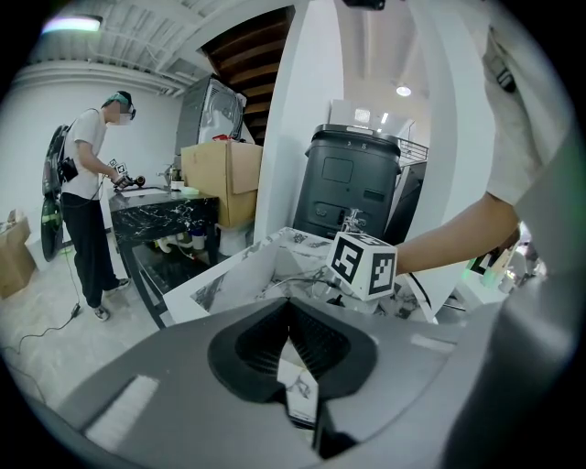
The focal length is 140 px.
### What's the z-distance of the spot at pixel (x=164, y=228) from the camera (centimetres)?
46.0

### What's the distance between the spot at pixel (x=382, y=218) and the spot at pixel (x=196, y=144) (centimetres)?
162.0

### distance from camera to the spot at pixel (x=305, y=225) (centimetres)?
86.9

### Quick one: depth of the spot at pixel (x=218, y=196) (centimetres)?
69.8

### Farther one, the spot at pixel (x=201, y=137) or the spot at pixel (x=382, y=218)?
spot at pixel (x=201, y=137)

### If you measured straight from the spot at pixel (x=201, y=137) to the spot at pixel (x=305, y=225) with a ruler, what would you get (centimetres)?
126.7

